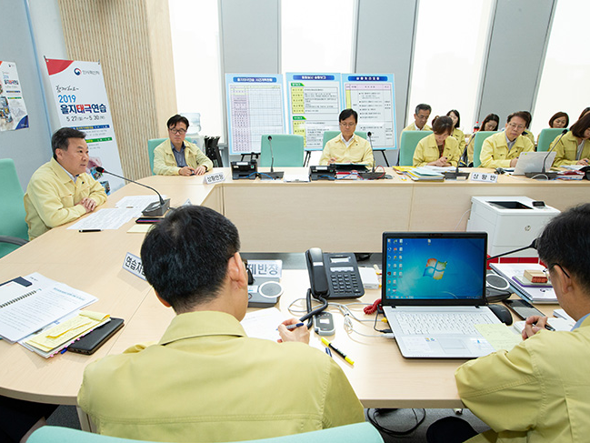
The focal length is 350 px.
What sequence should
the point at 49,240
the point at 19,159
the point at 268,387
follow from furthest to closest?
the point at 19,159
the point at 49,240
the point at 268,387

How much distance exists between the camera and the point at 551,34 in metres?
5.32

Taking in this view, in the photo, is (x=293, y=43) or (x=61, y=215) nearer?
(x=61, y=215)

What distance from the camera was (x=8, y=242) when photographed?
1832 mm

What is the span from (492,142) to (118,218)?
3682mm

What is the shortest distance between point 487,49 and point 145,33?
4.80 metres

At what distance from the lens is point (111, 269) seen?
147 centimetres

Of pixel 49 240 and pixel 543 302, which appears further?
pixel 49 240

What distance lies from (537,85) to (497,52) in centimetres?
86

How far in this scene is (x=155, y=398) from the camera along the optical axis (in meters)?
0.53

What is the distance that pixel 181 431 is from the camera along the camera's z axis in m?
0.51

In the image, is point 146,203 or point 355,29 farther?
point 355,29

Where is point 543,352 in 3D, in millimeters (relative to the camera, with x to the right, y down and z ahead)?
(505, 267, 722)

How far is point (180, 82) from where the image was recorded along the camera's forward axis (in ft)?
17.5

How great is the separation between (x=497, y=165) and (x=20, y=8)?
5.16 m

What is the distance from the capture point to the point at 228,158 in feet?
18.9

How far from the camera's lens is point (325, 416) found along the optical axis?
1.90 ft

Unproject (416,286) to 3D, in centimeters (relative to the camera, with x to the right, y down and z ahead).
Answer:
(42, 23, 122)

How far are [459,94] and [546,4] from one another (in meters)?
1.63

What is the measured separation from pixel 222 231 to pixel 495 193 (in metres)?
2.84

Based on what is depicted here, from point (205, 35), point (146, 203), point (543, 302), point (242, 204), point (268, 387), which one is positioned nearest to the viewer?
point (268, 387)

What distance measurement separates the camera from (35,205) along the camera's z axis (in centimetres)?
204

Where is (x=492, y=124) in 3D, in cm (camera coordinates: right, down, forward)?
(272, -134, 488)
